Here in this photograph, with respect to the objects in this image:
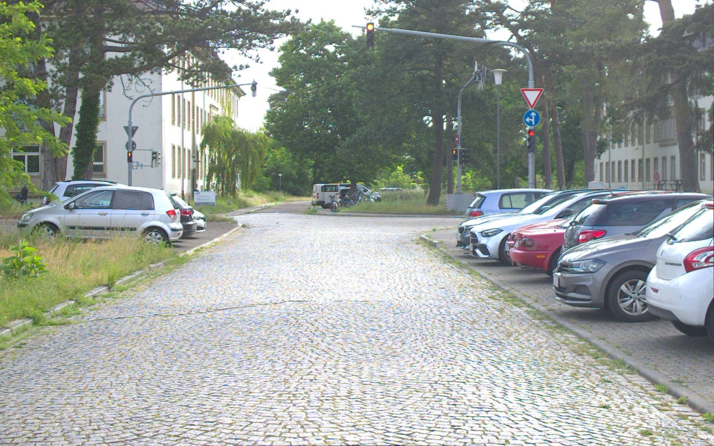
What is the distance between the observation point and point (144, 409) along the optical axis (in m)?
8.72

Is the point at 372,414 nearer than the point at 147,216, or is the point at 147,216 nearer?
the point at 372,414

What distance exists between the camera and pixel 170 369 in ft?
34.7

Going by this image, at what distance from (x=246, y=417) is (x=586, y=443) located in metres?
2.21

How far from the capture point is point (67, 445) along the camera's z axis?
7637 mm

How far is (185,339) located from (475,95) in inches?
2301

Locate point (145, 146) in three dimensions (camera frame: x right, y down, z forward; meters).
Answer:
(-11.33, -3.85, 69.08)

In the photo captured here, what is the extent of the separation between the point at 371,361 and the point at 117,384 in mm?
2377

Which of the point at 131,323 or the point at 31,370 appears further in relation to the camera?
the point at 131,323

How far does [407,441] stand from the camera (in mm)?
7696

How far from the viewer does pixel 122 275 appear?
1932 cm

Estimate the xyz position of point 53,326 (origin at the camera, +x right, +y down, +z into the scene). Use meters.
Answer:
(-3.42, 1.21, 14.45)

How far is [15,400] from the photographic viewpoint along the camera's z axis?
9187 millimetres

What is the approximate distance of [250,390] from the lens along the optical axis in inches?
374

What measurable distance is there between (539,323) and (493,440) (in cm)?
733

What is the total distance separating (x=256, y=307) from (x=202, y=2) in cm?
3944

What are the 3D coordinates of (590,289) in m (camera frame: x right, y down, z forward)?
(2.77, 0.83, 15.01)

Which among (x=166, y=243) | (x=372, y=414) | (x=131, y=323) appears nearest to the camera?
(x=372, y=414)

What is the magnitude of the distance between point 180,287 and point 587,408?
11.3 metres

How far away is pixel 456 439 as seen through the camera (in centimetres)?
778

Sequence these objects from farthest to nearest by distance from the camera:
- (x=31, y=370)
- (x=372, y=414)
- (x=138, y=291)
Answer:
(x=138, y=291) > (x=31, y=370) > (x=372, y=414)

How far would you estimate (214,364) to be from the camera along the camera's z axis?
35.5ft

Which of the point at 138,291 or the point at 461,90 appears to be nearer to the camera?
the point at 138,291
